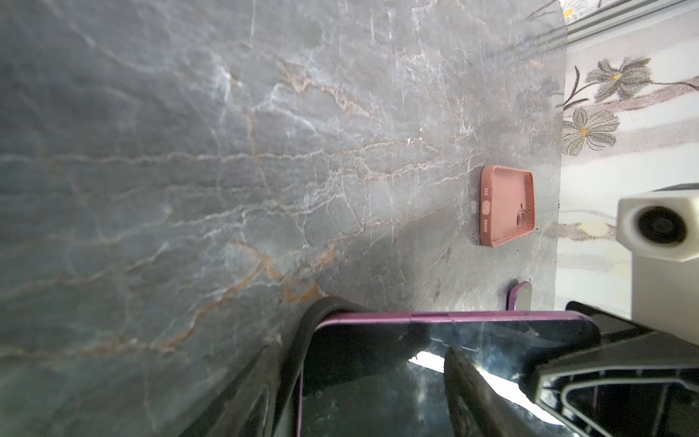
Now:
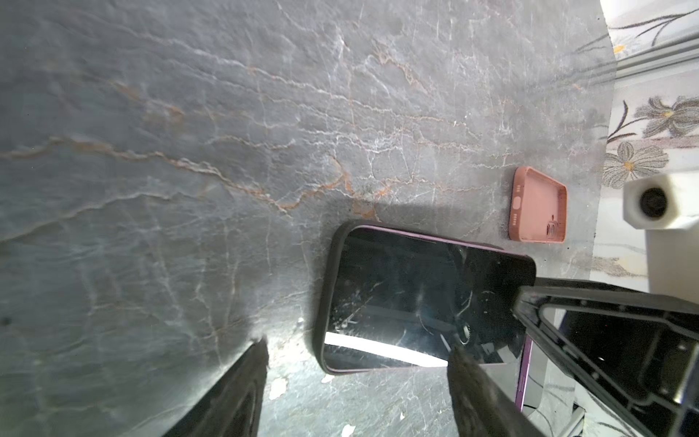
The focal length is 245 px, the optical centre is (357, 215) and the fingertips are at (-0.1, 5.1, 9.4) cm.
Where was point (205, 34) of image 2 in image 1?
out of view
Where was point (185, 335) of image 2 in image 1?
out of view
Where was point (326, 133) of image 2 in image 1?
[224, 215]
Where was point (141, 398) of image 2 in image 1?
out of view
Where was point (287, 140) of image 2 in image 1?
[153, 248]
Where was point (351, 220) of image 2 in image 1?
[285, 316]
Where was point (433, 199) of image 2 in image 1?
[393, 239]
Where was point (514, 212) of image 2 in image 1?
[484, 218]
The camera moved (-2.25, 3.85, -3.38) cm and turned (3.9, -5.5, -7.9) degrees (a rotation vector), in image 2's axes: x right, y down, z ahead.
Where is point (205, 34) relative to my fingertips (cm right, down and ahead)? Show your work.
Same point in image 1: out of view, so can't triangulate
Estimated depth ≈ 9.1 cm
Right of the camera ≈ -5.7 cm
Down from the camera ≈ -6.3 cm
Offset = (right, down, depth) − fingertips = (-5.7, -6.3, 9.1) − (-0.1, 5.1, 9.4) = (-5.6, -11.4, -0.3) cm
Between the fingers? no
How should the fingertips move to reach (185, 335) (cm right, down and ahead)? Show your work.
Same point in image 1: out of view, so can't triangulate
Estimated depth ≈ 9.3 cm
Right of the camera ≈ -6.6 cm
Down from the camera ≈ 4.3 cm
Offset = (right, down, depth) − fingertips = (-6.6, 4.3, 9.3) − (-0.1, 5.1, 9.4) = (-6.5, -0.8, -0.1) cm
Between the fingers? no
